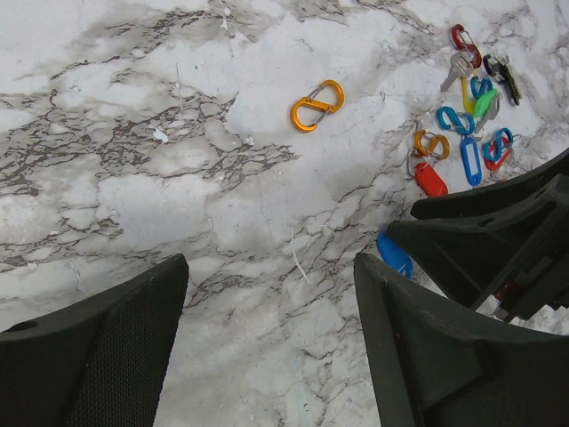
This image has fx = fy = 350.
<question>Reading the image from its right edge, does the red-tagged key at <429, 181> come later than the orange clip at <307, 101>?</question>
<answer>no</answer>
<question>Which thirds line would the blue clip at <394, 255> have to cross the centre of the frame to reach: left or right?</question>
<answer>left</answer>
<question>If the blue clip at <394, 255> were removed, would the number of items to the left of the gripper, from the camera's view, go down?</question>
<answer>no</answer>
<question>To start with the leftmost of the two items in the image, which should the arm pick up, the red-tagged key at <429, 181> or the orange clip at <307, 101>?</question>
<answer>the orange clip</answer>
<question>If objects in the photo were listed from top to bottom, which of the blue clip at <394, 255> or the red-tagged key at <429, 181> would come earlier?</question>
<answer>the red-tagged key</answer>
